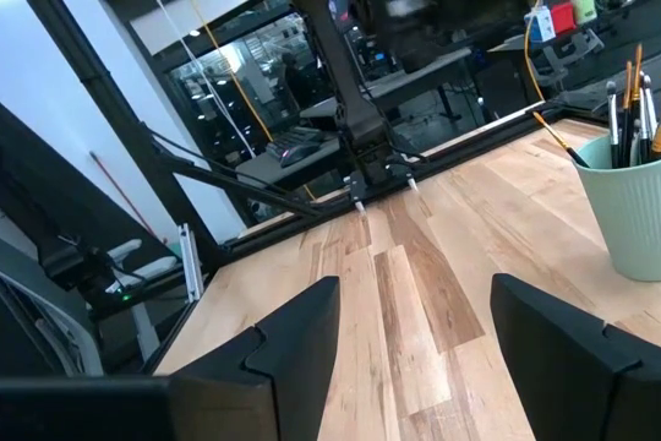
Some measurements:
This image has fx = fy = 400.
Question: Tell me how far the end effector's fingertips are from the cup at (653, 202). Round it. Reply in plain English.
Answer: The fingertips are 24 cm from the cup at (653, 202).

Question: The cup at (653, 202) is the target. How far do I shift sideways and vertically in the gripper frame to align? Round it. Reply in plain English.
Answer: In the gripper's frame, pointing the fingers straight at the cup at (653, 202) calls for a shift of 17 cm right and 3 cm down.

